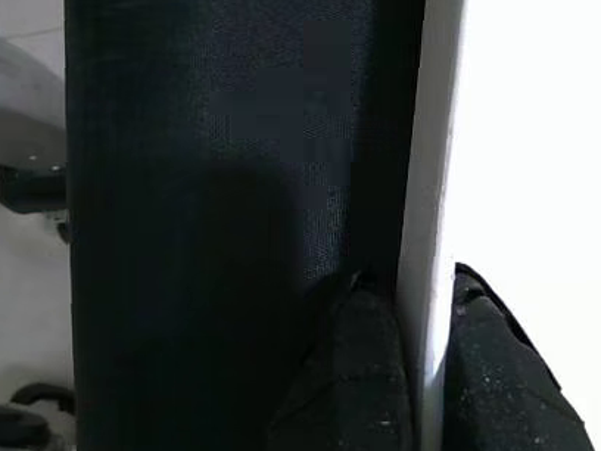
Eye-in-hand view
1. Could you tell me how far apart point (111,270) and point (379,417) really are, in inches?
2.7 inches.
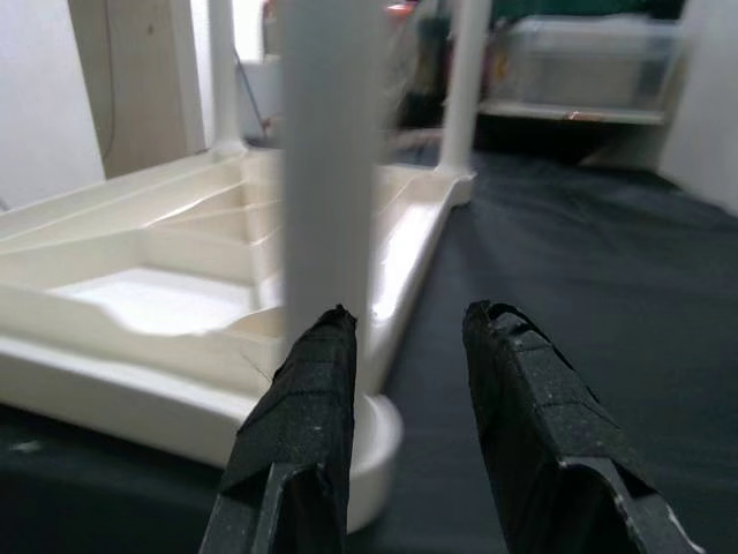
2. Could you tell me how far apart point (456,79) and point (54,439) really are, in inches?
20.1 inches.
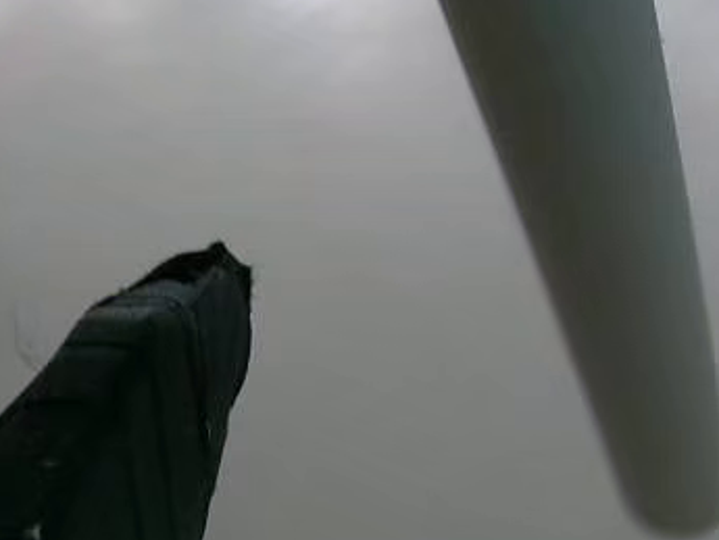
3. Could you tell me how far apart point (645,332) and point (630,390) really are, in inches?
0.4 inches.
